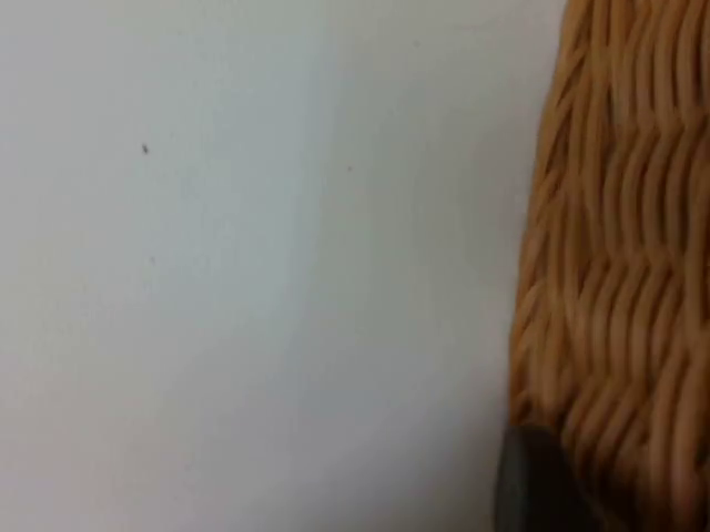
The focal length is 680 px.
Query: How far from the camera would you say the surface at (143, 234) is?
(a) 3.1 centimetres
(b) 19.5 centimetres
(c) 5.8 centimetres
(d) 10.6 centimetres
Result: (d) 10.6 centimetres
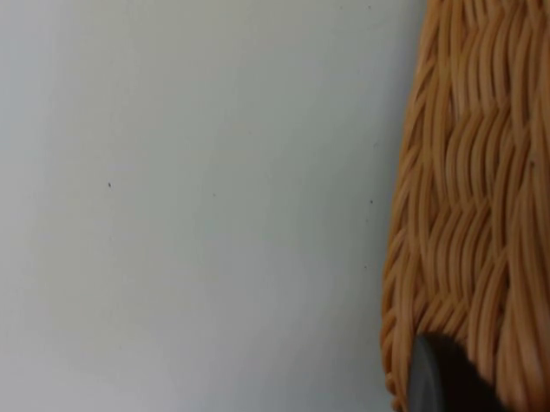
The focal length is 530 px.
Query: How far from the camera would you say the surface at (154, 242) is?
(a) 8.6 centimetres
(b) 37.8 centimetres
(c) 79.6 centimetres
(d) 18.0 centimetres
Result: (d) 18.0 centimetres
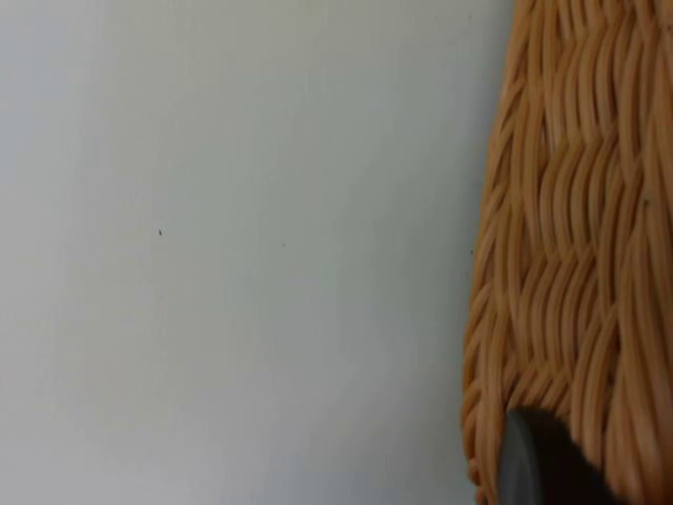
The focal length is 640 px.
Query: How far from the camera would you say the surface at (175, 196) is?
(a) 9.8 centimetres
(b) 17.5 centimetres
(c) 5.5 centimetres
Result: (b) 17.5 centimetres
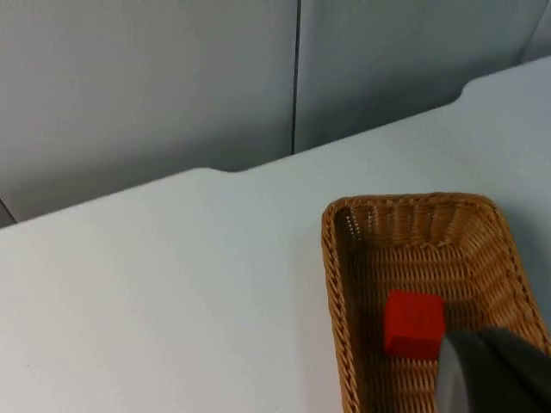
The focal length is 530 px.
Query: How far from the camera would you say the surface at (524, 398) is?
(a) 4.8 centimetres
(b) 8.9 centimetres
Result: (b) 8.9 centimetres
